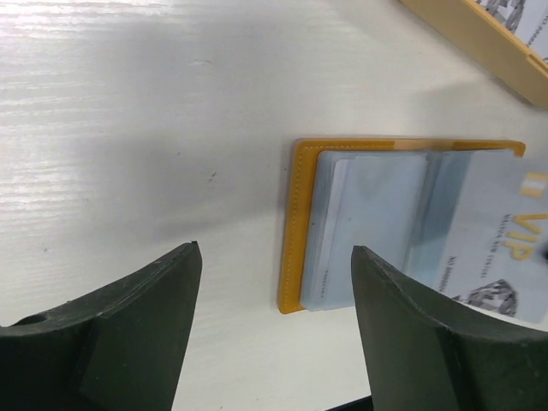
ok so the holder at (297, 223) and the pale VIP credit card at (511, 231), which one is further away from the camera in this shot The holder.
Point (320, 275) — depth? It's 20.4 centimetres away.
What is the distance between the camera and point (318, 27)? Estimated at 16.6 centimetres.
